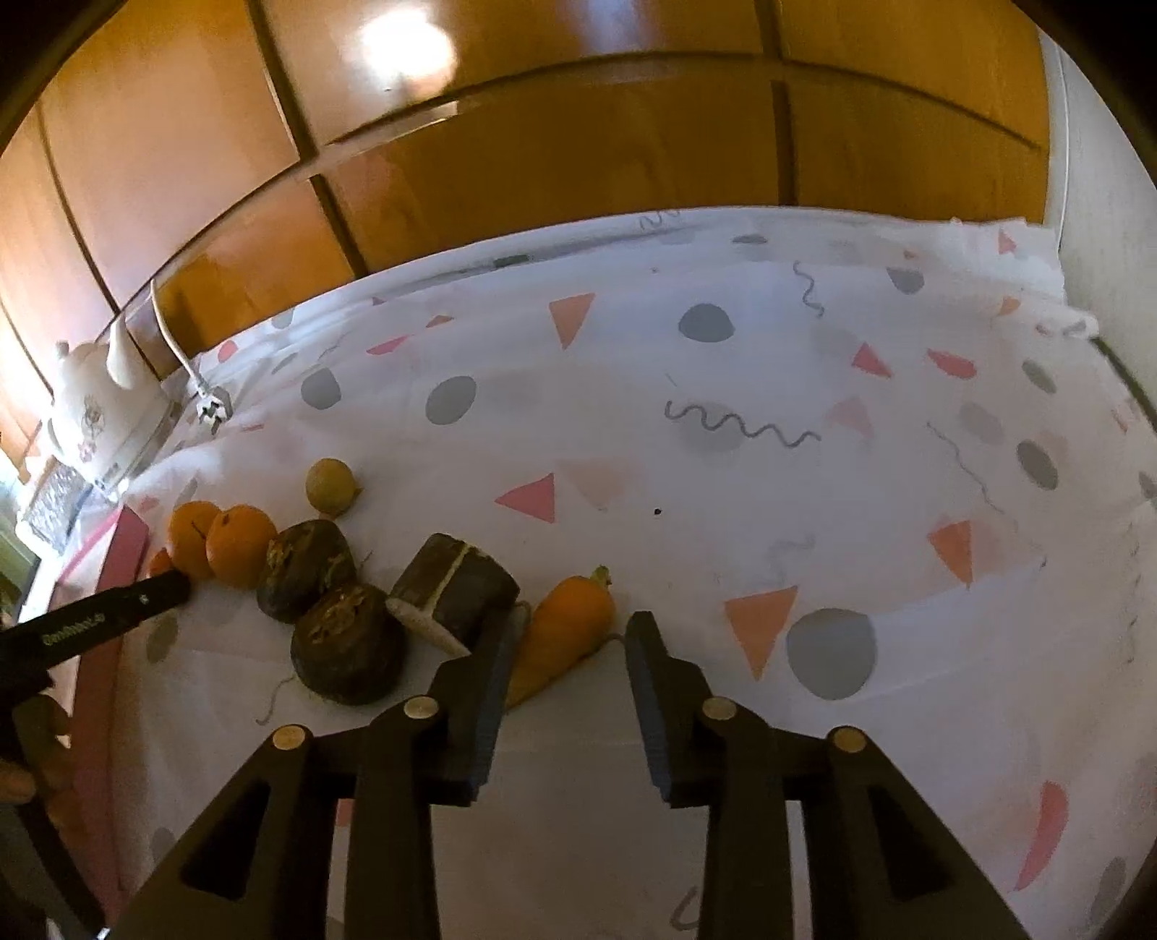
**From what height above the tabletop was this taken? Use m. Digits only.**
0.126

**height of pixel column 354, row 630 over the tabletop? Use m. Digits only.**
0.019

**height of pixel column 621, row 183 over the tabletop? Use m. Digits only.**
0.051

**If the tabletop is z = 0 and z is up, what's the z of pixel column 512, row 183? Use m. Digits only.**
0.067

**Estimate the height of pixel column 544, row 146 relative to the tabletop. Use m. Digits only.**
0.093

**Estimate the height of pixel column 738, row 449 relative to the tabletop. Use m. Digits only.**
0.000

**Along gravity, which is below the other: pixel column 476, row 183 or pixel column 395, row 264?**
pixel column 395, row 264

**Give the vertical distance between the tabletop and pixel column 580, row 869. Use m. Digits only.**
0.000

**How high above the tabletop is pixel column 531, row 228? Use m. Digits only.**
0.025

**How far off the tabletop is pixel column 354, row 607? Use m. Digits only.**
0.019

